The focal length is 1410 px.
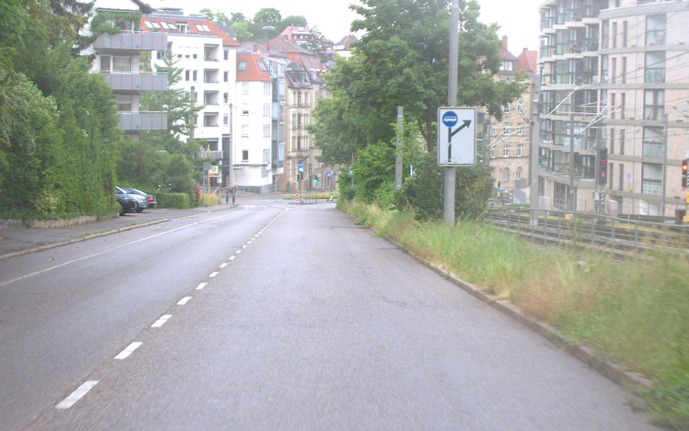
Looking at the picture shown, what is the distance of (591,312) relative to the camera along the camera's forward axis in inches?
583

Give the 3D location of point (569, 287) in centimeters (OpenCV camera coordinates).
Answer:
(261, 84, 1633)

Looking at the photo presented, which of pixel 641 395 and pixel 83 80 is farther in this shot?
pixel 83 80

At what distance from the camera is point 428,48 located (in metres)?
40.4

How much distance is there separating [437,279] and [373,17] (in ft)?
59.2

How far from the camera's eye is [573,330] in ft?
47.6

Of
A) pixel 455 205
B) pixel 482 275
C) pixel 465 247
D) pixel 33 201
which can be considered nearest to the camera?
pixel 482 275

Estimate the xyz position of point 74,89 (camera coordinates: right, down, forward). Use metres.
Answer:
(-9.53, -4.43, 49.69)

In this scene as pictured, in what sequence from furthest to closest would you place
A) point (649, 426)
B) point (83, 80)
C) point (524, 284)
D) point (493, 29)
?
point (83, 80)
point (493, 29)
point (524, 284)
point (649, 426)

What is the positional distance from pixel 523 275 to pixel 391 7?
21675mm

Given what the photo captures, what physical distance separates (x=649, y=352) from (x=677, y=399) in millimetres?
1877

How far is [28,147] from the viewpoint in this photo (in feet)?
149

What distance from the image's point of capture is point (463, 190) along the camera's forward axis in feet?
119

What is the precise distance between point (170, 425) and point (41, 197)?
125 ft

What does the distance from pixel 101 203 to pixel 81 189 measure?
454 cm

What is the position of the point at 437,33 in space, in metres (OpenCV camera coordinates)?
(2.67, -5.19, 40.42)

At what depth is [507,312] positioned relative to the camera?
59.6 ft

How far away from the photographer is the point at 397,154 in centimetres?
6257

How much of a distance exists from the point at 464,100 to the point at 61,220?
16.8 m

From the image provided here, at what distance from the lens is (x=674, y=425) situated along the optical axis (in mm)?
9289

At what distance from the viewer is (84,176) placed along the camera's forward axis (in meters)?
50.0

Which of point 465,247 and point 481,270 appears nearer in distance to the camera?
point 481,270

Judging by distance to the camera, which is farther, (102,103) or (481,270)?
(102,103)
